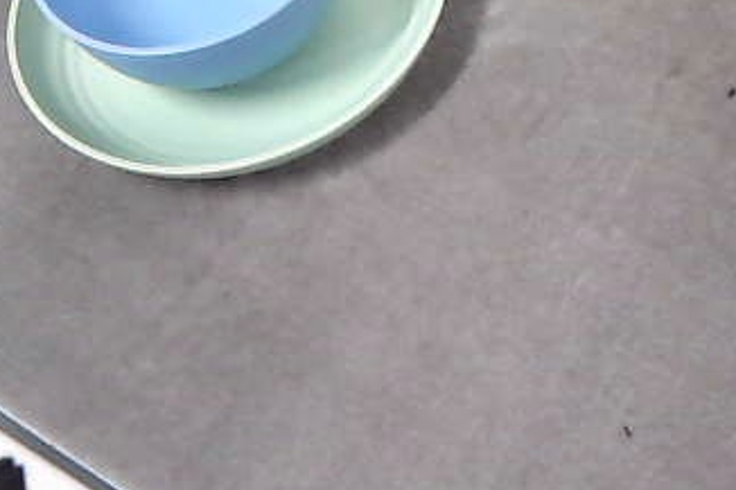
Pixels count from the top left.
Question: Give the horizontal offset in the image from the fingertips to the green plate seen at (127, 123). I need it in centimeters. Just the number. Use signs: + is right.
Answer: -11.9

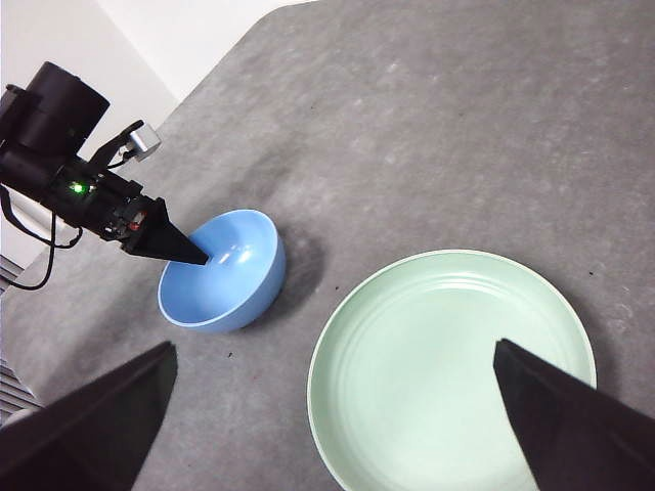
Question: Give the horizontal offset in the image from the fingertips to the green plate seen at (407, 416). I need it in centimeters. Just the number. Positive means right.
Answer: +5.1

